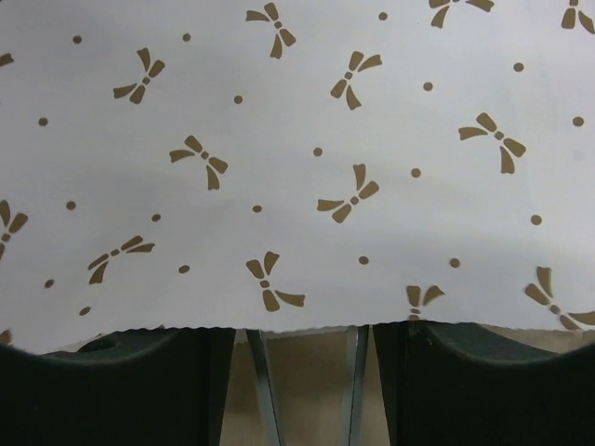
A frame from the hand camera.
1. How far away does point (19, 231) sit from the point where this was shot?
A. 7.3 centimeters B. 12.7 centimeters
B
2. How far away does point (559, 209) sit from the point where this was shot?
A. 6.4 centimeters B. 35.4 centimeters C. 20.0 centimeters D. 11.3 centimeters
D
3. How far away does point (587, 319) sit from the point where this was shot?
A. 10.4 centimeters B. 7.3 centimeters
A
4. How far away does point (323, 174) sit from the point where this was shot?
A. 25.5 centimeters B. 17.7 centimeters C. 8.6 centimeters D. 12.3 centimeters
D
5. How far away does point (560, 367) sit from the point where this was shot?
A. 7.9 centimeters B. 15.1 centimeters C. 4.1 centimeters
C
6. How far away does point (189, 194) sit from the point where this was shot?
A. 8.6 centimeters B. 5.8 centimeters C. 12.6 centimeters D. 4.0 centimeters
C
